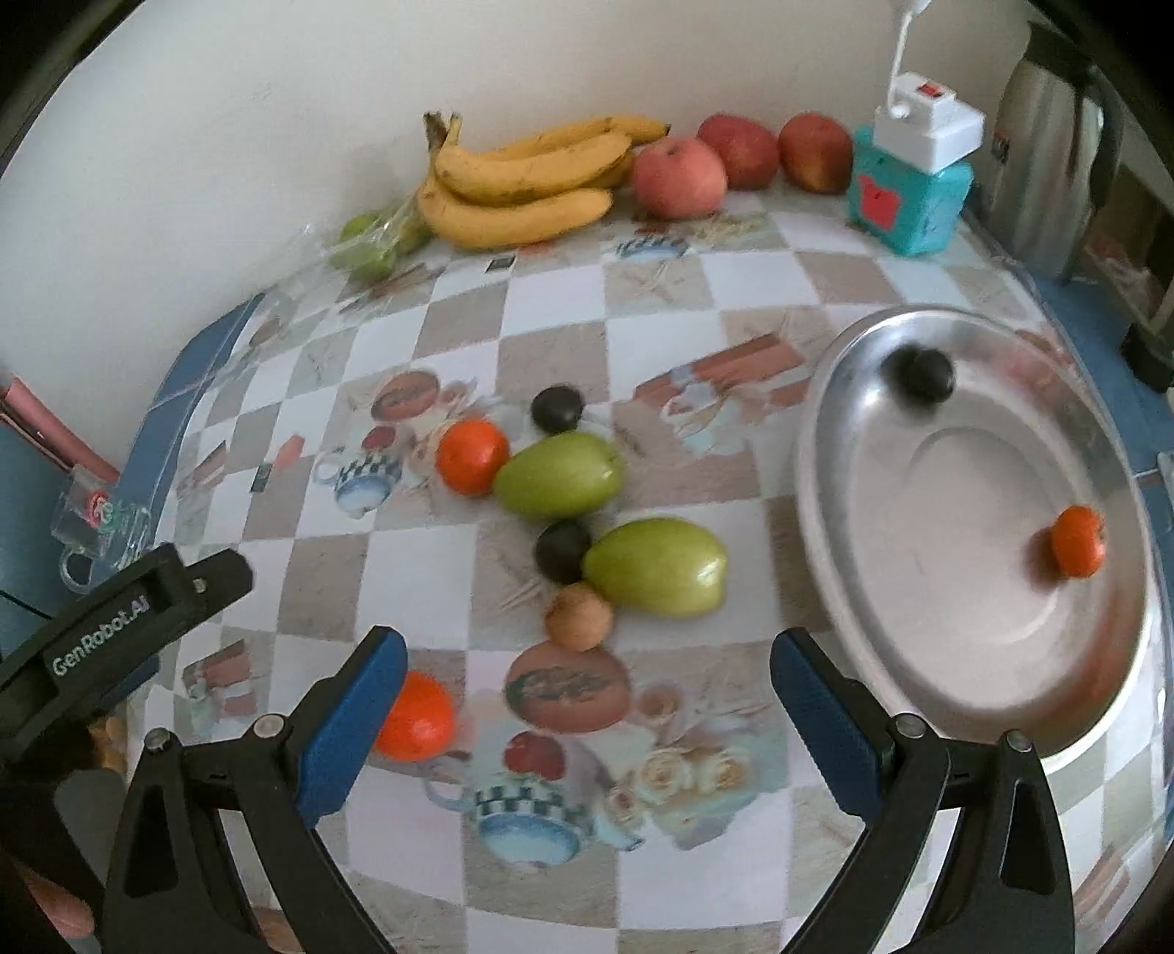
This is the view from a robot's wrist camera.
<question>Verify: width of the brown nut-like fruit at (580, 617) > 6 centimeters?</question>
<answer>No</answer>
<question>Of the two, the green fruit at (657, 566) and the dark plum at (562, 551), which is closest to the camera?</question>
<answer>green fruit</answer>
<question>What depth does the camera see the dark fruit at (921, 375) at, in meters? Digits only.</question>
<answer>0.177</answer>
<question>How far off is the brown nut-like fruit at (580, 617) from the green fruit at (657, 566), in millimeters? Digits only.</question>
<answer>34</answer>
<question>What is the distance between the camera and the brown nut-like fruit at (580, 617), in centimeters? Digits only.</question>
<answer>16.2</answer>
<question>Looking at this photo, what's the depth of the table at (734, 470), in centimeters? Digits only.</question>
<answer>19.7</answer>
